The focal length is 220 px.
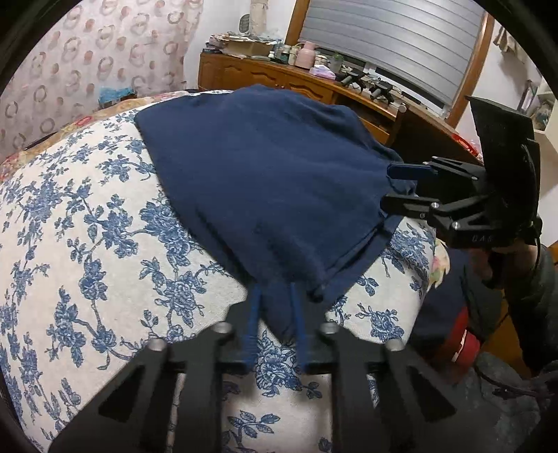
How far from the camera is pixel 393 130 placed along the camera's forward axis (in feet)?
2.117

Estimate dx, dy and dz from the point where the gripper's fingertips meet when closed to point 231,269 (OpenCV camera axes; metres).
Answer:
(-0.029, -0.011, 0.005)

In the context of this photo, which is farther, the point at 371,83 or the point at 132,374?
the point at 371,83

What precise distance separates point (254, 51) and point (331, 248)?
1.735 metres

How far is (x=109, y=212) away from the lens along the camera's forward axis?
0.140m

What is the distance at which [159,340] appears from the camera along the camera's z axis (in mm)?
65

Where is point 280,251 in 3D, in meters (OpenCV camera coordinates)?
(0.002, 0.012, 0.136)

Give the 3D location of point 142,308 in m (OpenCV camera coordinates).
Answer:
(-0.081, 0.046, 0.105)

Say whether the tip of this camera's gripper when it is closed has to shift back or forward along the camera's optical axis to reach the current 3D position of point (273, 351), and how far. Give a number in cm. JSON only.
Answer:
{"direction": "back", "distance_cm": 2.1}

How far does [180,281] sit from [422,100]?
164.7 centimetres

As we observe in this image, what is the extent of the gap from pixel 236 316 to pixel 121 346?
77 mm

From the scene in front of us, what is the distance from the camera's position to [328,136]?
0.240m

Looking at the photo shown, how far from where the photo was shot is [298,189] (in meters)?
0.166

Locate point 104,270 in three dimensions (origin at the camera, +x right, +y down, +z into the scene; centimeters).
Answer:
(-11.9, 2.6, 11.1)

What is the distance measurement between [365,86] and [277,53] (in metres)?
0.795

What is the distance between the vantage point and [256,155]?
0.612 feet

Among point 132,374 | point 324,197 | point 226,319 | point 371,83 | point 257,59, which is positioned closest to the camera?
point 132,374

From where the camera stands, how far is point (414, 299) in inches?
5.92

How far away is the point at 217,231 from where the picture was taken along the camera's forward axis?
5.53 inches

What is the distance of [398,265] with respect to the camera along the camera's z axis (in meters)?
0.171

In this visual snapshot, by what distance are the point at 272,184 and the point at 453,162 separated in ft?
0.694

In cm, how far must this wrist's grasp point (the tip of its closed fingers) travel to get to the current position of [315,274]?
2.5

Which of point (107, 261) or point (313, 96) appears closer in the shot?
point (107, 261)

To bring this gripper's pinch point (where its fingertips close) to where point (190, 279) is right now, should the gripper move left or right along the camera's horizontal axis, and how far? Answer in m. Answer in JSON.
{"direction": "left", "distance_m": 0.055}

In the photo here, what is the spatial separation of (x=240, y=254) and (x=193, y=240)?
0.127 feet

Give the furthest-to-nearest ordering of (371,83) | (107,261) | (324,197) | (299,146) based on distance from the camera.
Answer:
(371,83) > (299,146) > (324,197) > (107,261)

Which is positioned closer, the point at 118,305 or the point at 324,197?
the point at 118,305
